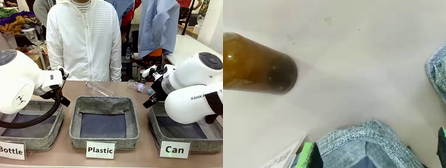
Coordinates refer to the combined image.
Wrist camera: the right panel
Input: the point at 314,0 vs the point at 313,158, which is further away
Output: The point at 314,0
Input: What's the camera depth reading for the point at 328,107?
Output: 26.1 centimeters
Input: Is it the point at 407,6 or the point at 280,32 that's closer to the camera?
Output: The point at 407,6
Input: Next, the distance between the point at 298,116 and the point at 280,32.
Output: 11.7 centimeters
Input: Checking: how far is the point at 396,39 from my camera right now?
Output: 24.3 centimeters
